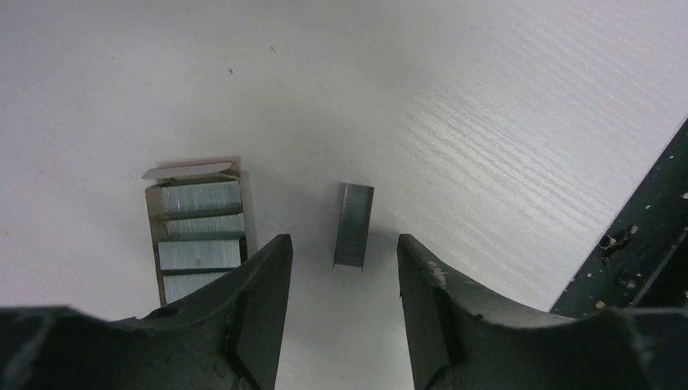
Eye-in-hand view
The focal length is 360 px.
For this image, is the point at (528,33) less than 300 millimeters away from the camera?
yep
Are the camera and the point at (52,140) separated by more than 90 millimeters?
yep
What's the distance to the point at (660,262) from the camera position? Reply in plain English.
It's about 154 millimeters away.
In three-dimensional space, how far apart are the point at (52,140) and the point at (528,33)? Reply in plain English.
~215 millimeters
